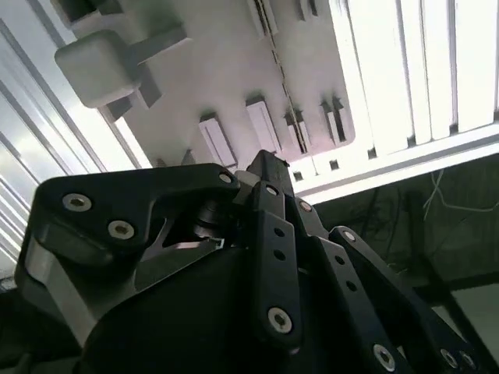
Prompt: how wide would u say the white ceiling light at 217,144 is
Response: 1.9 centimeters

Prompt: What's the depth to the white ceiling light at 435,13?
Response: 25.0 centimeters

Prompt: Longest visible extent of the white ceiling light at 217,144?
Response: 5.1 centimeters

